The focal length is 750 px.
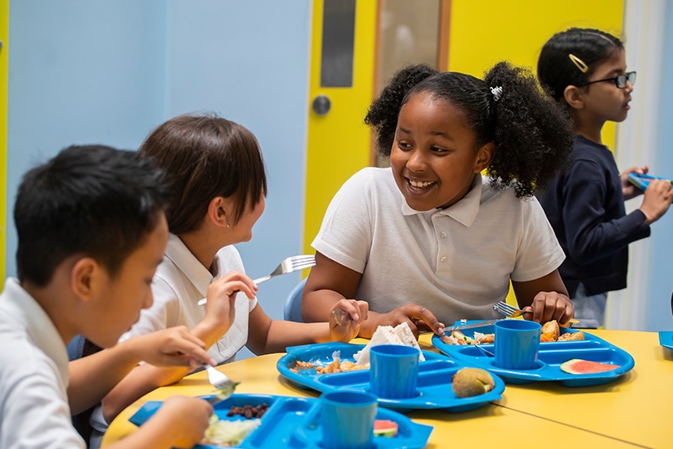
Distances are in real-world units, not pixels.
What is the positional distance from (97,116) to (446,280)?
2.11 m

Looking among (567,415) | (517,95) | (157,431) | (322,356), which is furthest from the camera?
(517,95)

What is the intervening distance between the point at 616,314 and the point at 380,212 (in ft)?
7.80

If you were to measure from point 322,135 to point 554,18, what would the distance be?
1.26 m

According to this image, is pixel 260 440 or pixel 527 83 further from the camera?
pixel 527 83

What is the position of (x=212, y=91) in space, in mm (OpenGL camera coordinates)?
(-603, 646, -3638)

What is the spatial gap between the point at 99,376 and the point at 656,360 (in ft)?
3.44

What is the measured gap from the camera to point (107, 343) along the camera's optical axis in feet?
3.13

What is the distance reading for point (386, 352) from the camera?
1.15 m

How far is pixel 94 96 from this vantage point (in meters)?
3.32

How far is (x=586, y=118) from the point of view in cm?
258

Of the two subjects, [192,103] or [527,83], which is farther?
[192,103]

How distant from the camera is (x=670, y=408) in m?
1.19

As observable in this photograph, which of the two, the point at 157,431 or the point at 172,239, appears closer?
the point at 157,431

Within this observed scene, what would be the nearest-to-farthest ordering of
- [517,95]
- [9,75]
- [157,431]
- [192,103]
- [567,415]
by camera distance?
[157,431] → [567,415] → [517,95] → [9,75] → [192,103]

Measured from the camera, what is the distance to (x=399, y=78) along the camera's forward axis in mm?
2041

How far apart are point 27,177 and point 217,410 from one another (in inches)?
15.9

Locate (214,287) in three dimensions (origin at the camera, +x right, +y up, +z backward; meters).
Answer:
(-0.21, -0.11, -1.31)

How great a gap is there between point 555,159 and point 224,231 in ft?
3.03

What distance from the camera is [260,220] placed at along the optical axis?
3.72m

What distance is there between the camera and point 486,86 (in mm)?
1880

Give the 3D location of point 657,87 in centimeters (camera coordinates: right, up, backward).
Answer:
(157, 67, -367)

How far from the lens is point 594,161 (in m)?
2.41
